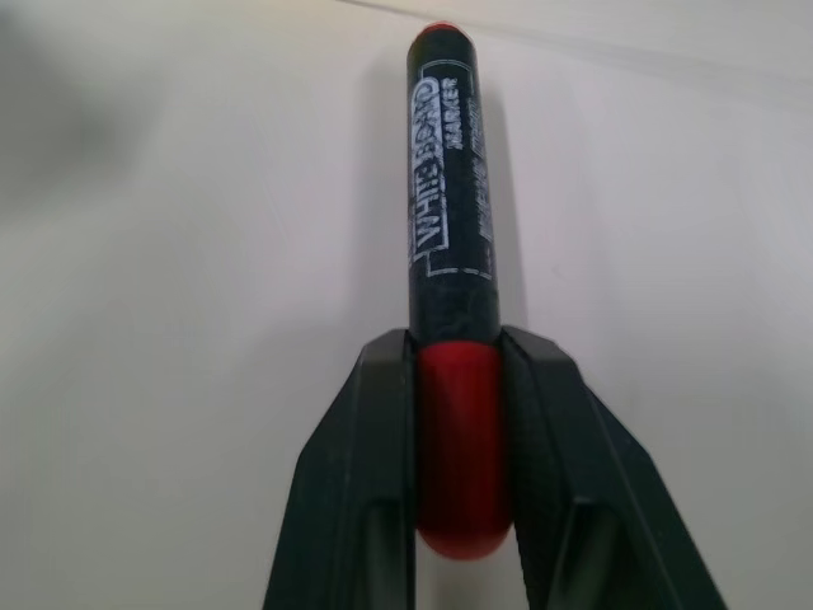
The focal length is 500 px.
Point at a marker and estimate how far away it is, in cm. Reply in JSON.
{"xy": [464, 508], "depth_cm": 7.4}
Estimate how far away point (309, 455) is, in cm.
6.4
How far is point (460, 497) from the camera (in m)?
0.07
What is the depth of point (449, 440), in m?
0.08
